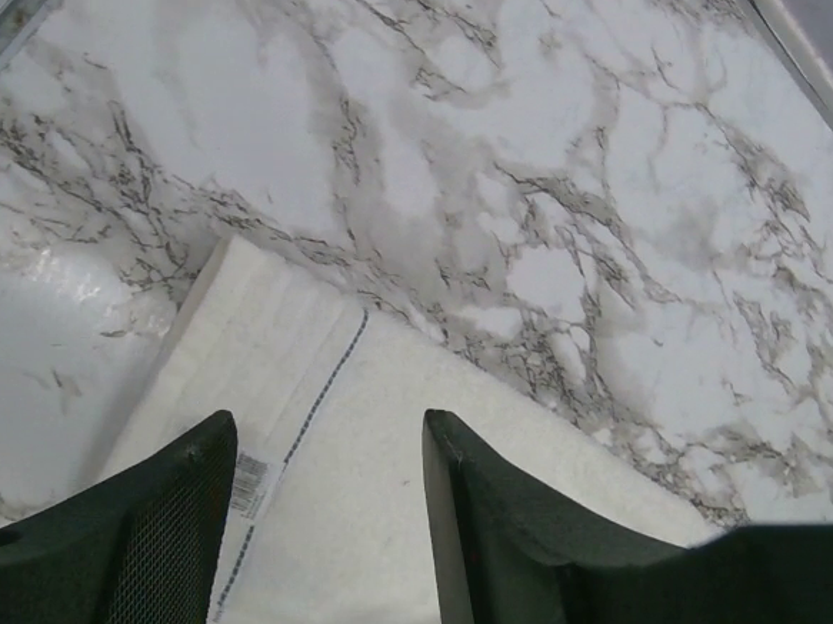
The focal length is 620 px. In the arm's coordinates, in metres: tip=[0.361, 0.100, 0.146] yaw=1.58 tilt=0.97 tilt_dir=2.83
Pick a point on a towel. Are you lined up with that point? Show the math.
Towel: at (325, 374)
Going straight down, the gripper lands at: (211, 393)
Gap right in the picture ~ 0.053 m
Gap up in the picture ~ 0.009 m
Picture right, in the arm's axes = (cos(yaw), sin(yaw)) = (cos(1.58), sin(1.58)) = (-0.009, 1.000)
Picture up, in the arm's axes = (-sin(yaw), cos(yaw)) = (-1.000, -0.009)
Move = gap right * picture right + gap up * picture up = 0.053 * (-0.009, 1.000) + 0.009 * (-1.000, -0.009) = (-0.009, 0.053) m
Goal = tip + move = (0.361, 0.100) + (-0.009, 0.053) = (0.352, 0.153) m
Distance to move = sqrt((-0.009)**2 + 0.053**2) = 0.054 m
Lined up (within 0.02 m)? 0.054 >= 0.02, so no
